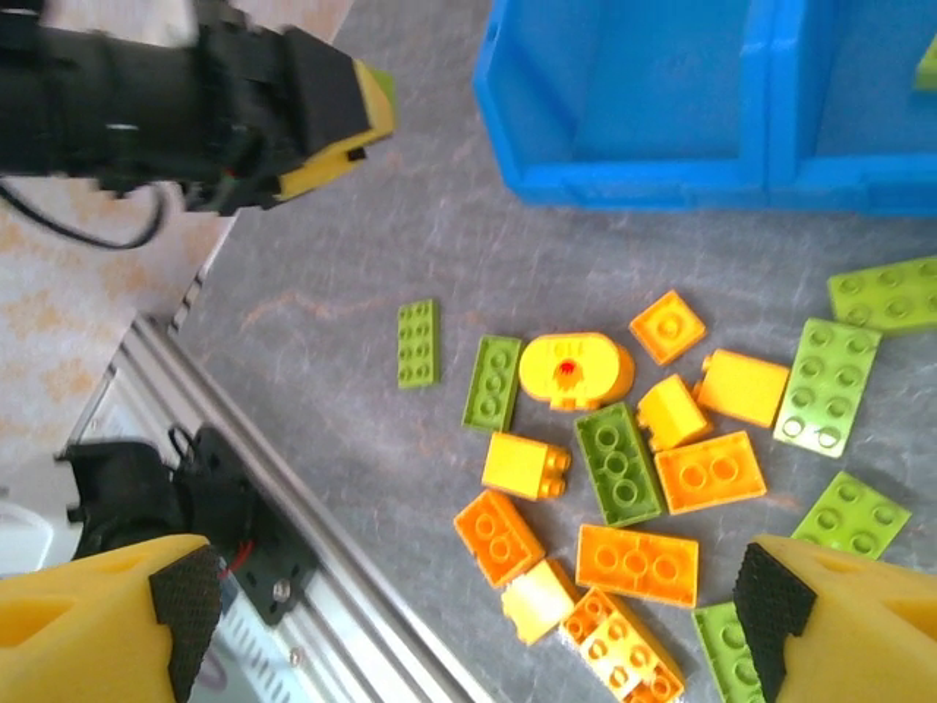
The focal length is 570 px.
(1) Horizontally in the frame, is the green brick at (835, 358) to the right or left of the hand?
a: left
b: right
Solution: b
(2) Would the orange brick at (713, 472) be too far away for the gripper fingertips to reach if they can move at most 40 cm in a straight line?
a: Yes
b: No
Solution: b
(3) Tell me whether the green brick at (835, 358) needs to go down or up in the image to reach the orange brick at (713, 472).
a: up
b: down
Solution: b
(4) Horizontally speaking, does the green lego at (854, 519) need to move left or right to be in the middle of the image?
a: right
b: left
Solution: b
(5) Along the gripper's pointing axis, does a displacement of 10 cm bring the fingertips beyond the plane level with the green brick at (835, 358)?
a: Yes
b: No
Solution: b
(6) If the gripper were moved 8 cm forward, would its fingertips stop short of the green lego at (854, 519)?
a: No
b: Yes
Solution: b
